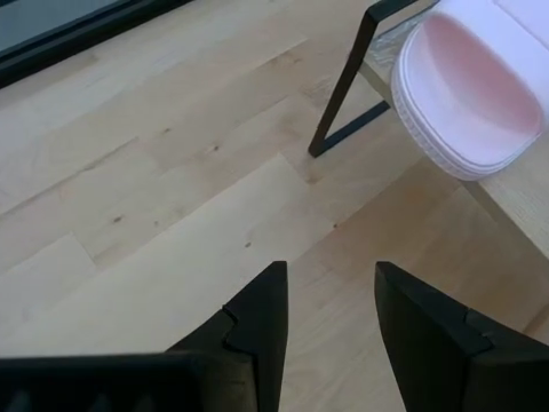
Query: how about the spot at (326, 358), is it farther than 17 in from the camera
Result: No
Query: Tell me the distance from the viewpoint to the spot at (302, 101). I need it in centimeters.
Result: 39.6 cm
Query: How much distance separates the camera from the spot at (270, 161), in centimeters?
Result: 36.9 cm
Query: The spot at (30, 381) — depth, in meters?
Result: 0.037 m
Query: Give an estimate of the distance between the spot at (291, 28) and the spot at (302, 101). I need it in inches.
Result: 3.9 in
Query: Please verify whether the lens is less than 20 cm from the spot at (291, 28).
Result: No
